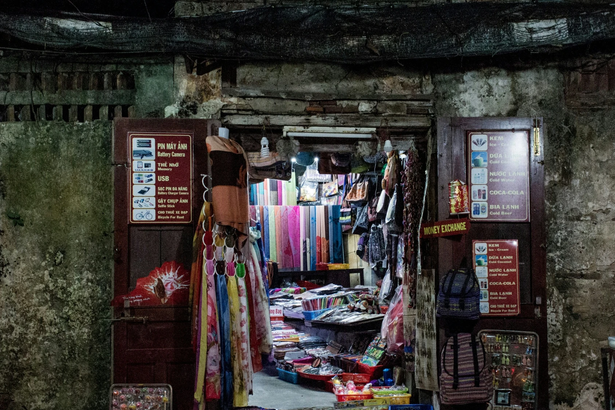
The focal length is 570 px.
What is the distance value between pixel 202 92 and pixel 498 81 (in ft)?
9.52

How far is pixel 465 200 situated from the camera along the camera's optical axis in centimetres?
542

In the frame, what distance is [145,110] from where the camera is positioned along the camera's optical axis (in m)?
5.65

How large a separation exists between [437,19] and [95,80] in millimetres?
3349

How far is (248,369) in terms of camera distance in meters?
5.40

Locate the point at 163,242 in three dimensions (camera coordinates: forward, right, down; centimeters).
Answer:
(542, -134, 35)

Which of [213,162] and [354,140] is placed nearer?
[213,162]

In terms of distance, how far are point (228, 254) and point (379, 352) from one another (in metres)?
3.17

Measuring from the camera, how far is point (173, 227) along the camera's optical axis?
5.44 m

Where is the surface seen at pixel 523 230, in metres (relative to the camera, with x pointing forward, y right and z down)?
(5.45, 2.08, 0.25)

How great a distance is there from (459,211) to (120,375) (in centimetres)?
351

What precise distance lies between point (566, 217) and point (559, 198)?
0.20 m

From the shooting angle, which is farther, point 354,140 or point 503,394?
point 354,140

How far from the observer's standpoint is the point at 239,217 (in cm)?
538

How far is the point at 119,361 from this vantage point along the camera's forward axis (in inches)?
208

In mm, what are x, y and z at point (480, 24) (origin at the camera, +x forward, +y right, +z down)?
(5354, 1607, -1665)

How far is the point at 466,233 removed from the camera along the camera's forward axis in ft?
17.9

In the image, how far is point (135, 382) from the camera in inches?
207

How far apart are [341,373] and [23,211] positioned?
441 cm

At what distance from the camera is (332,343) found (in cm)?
903
